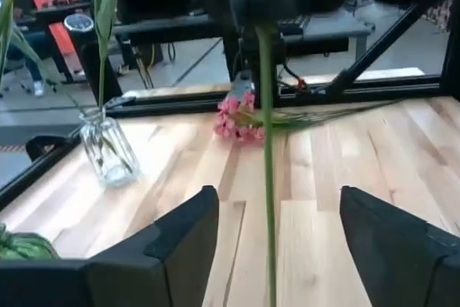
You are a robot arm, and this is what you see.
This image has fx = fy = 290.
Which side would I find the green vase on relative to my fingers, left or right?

left

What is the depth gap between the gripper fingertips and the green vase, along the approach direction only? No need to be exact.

12 centimetres

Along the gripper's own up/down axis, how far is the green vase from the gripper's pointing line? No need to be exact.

down by 12 centimetres

